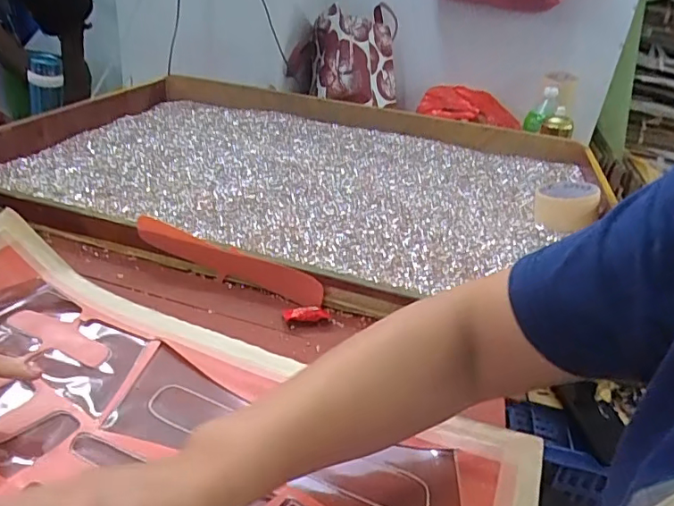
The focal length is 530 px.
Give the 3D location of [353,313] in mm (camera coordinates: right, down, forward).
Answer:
(17, 66, 580)

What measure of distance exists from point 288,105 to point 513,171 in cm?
44.7

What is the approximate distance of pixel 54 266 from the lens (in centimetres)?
54.3

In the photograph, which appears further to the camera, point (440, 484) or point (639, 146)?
point (639, 146)

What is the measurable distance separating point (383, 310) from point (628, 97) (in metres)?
1.20

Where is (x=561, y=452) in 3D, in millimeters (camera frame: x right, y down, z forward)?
(345, 307, 832)

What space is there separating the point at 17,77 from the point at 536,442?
1550 mm

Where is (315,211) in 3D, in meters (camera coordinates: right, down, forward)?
(-0.032, -0.061, 0.771)

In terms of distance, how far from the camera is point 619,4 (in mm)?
1268

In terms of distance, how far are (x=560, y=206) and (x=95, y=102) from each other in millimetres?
827

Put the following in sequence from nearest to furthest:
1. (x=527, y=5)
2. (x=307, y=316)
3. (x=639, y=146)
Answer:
1. (x=307, y=316)
2. (x=527, y=5)
3. (x=639, y=146)

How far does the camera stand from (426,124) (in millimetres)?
1051

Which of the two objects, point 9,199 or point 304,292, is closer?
point 304,292

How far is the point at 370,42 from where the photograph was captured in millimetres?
1217

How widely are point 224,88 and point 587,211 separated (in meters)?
0.73

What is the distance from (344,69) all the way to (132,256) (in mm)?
746

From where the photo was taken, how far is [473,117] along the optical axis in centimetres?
132.9

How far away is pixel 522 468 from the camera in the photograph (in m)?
0.41

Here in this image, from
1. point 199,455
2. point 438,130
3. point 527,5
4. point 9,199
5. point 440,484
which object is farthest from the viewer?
point 527,5

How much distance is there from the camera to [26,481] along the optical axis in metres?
0.35

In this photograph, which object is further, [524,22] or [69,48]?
[69,48]

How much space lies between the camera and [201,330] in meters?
0.52

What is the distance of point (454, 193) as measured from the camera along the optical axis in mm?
883
